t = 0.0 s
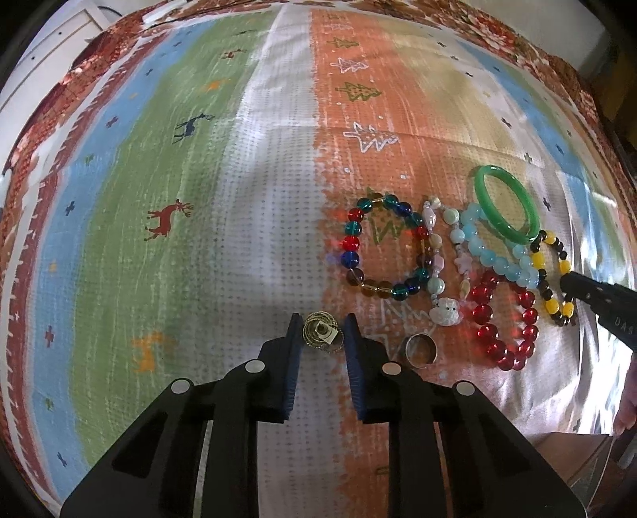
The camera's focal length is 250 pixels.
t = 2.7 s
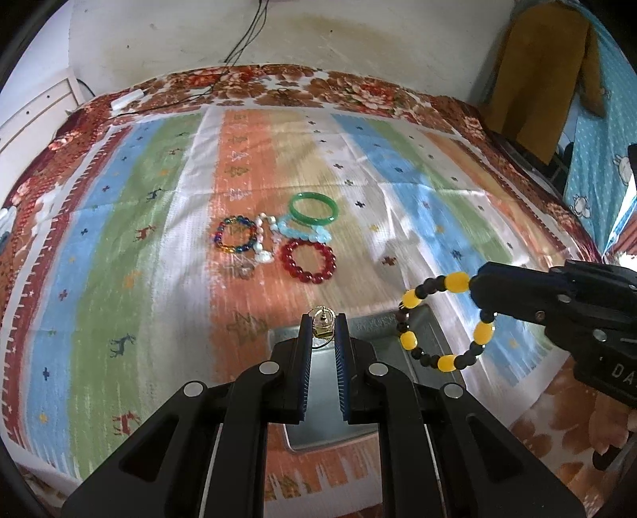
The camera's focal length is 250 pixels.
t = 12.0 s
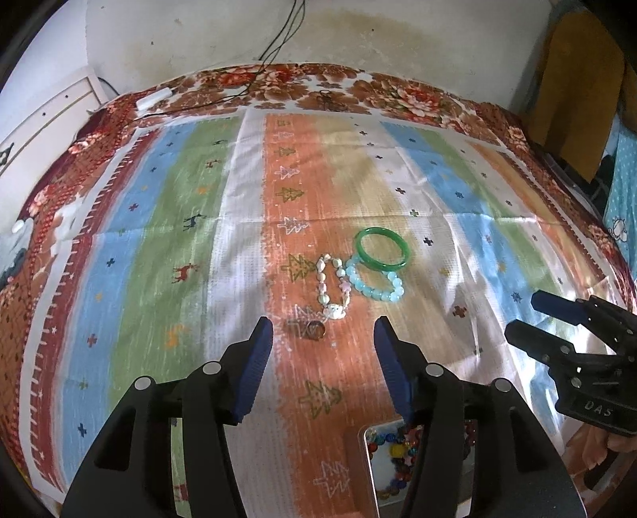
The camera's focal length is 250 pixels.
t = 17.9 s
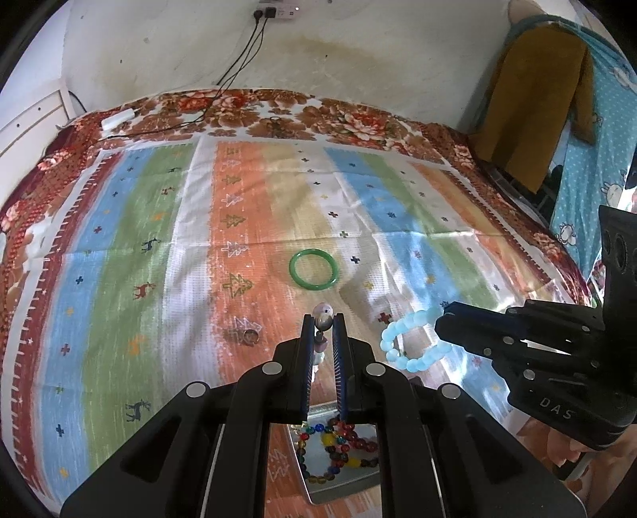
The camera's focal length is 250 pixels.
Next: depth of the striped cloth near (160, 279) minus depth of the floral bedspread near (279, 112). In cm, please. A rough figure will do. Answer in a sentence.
I'd say -49 centimeters.
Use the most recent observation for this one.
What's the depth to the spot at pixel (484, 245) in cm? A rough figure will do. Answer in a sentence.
It's roughly 57 centimeters from the lens.
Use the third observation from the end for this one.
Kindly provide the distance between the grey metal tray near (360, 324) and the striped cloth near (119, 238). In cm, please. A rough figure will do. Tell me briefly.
Looks like 33 centimeters.
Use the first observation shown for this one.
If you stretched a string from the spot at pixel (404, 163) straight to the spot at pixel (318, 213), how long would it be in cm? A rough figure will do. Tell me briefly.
About 8 centimeters apart.
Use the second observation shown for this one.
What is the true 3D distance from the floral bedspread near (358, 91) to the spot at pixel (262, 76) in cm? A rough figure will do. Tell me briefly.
approx 38 centimeters
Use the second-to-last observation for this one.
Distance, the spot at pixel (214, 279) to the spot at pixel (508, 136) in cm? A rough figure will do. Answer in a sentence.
It's about 123 centimeters.
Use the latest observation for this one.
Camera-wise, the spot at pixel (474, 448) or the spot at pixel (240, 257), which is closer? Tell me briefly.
Should be the spot at pixel (474, 448).
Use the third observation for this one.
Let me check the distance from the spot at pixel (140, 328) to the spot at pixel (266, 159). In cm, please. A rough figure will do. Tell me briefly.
approx 35 centimeters
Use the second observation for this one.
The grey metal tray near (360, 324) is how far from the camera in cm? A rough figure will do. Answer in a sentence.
I'd say 19 centimeters.
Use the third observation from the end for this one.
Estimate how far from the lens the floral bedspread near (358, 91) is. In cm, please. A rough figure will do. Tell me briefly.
Around 79 centimeters.
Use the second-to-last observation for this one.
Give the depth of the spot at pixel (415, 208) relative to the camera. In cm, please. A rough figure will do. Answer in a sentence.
I'd estimate 38 centimeters.
